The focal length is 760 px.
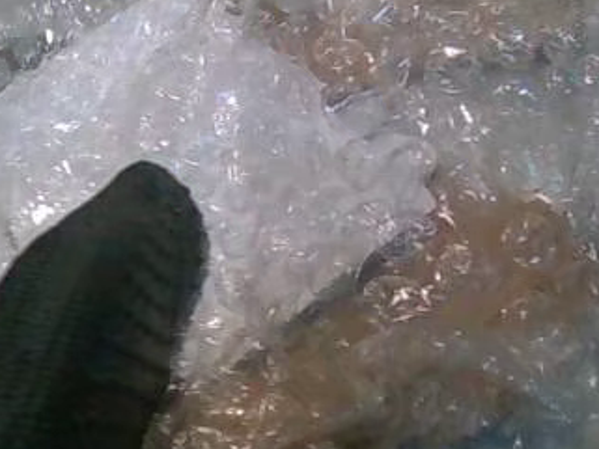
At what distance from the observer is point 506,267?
9.8cm

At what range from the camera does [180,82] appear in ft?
0.380

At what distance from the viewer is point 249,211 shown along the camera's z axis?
0.338 feet

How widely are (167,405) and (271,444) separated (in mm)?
13

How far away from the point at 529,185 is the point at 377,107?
2.5cm

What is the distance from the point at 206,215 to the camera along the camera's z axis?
0.103 metres

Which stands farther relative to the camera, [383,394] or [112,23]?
[112,23]

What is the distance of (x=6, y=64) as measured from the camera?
13.2cm

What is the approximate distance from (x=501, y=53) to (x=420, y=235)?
0.037 metres

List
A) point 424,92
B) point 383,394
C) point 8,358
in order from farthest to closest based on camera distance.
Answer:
point 424,92
point 383,394
point 8,358

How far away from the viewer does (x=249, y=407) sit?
0.089 m

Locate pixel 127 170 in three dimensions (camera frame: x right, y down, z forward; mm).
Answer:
(-21, -7, 96)

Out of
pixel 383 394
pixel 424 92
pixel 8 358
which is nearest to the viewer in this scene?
pixel 8 358

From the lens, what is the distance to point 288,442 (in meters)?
0.086

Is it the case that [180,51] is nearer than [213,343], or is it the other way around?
[213,343]

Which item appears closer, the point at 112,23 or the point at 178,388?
the point at 178,388

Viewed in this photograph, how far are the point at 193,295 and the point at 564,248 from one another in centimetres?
4.8

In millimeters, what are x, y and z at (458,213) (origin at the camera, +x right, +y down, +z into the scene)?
(22, -2, 103)

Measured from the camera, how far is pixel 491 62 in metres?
0.117

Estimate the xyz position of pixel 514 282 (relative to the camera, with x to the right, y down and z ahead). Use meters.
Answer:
(0.027, 0.007, 0.096)

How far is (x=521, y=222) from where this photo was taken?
0.102 meters

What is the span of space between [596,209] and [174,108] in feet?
0.205
